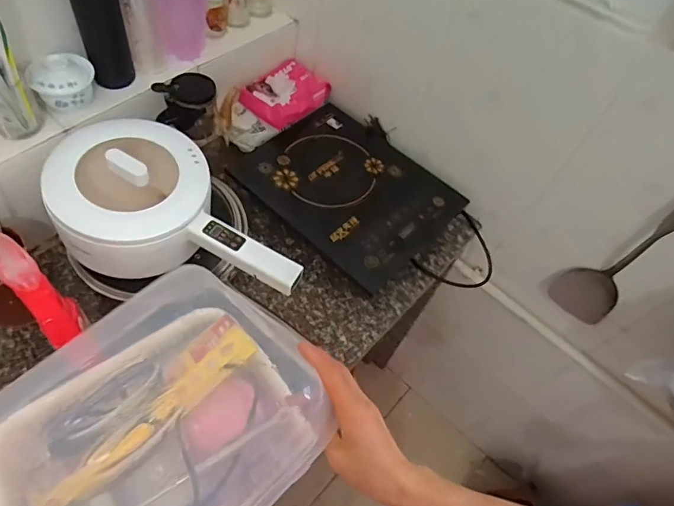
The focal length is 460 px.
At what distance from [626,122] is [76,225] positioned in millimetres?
738

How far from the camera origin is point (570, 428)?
4.047 ft

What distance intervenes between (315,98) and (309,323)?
1.529 ft

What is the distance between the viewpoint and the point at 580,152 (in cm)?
72.1

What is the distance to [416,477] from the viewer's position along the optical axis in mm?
432

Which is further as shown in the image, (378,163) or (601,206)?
(378,163)

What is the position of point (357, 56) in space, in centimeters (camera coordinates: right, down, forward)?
(3.5, -36.9, 88.5)

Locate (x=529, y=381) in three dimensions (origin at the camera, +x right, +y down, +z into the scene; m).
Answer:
(0.503, 0.341, 1.247)

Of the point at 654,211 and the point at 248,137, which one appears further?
the point at 248,137

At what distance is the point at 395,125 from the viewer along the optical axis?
94.6 cm

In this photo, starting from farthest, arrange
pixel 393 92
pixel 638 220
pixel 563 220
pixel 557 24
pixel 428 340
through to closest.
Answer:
pixel 428 340
pixel 393 92
pixel 563 220
pixel 638 220
pixel 557 24

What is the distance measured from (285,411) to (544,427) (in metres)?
1.018

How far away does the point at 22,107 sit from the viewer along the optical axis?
613 mm

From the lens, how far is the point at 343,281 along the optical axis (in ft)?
2.646

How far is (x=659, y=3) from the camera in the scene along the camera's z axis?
55.0cm

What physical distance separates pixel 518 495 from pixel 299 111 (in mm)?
1136

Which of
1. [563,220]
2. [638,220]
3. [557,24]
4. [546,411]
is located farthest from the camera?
[546,411]

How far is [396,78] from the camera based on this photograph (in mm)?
874

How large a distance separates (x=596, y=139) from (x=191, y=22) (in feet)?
2.176

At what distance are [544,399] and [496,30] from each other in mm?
942

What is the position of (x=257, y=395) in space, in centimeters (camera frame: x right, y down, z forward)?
(-10.6, 18.8, 59.4)

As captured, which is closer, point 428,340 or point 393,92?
point 393,92

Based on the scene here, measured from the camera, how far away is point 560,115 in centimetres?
70.9
